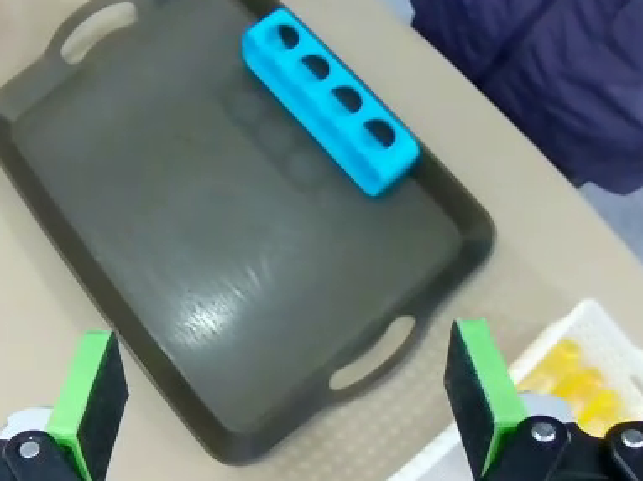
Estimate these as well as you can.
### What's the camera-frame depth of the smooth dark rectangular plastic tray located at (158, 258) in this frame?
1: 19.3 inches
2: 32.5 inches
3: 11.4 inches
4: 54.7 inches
1: 19.3 inches

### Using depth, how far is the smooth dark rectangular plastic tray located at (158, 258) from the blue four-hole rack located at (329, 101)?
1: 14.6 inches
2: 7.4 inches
2: 7.4 inches

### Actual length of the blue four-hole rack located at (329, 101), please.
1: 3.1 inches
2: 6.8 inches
2: 6.8 inches

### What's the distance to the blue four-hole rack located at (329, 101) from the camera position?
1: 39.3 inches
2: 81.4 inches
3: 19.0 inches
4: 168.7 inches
3: 19.0 inches

